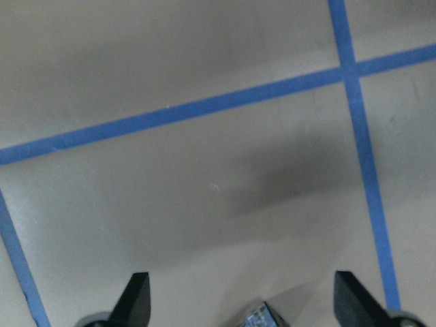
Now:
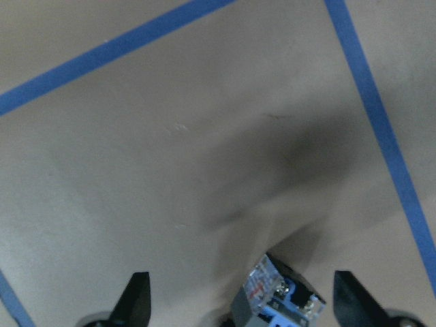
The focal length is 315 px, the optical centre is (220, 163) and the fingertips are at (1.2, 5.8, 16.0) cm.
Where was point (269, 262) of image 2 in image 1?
[266, 311]
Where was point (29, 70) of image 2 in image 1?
[98, 118]
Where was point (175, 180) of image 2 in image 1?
[200, 228]
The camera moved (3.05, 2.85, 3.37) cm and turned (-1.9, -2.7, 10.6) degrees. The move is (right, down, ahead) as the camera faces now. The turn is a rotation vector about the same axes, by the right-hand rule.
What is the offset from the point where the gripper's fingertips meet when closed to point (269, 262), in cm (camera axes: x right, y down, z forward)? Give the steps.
Match in image 1: (266, 311)
Lens distortion: small
With the camera's turn undone = (266, 311) rotated by (1.9, 2.7, -10.6) degrees = (306, 288)
Disparity in x = 306 − 269 = 37 px
Pixels from centre = 306 − 220 = 86 px
Depth = (focal length × move right − pixels from centre × move ahead) / disparity = (315 × 3.05 − 86 × 3.37) / 37 = (960.75 − 289.82) / 37 = 670.93 / 37 = 18.1 cm
Right of the camera = (x − centre x) × depth / focal length = (269 − 220) × 18.1 / 315 = 2.8 cm
Down from the camera = (y − centre y) × depth / focal length = (262 − 163) × 18.1 / 315 = 5.7 cm
Offset = (right, down, depth) − fingertips = (2.8, 5.7, 18.1) − (1.2, 5.8, 16.0) = (1.6, -0.1, 2.1) cm
Between the fingers? no
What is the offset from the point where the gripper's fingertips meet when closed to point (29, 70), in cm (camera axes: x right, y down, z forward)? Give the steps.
Match in image 1: (98, 118)
Lens distortion: small
With the camera's turn undone = (98, 118) rotated by (1.9, 2.7, -10.6) degrees = (107, 130)
Disparity in x = 107 − 29 = 78 px
Pixels from centre = 107 − 220 = -113 px
Depth = (focal length × move right − pixels from centre × move ahead) / disparity = (315 × 3.05 − (-113) × 3.37) / 78 = (960.75 − (-380.81)) / 78 = 1341.56 / 78 = 17.2 cm
Right of the camera = (x − centre x) × depth / focal length = (29 − 220) × 17.2 / 315 = -10.4 cm
Down from the camera = (y − centre y) × depth / focal length = (70 − 163) × 17.2 / 315 = -5.1 cm
Offset = (right, down, depth) − fingertips = (-10.4, -5.1, 17.2) − (1.2, 5.8, 16.0) = (-11.6, -10.9, 1.2) cm
Between the fingers? no
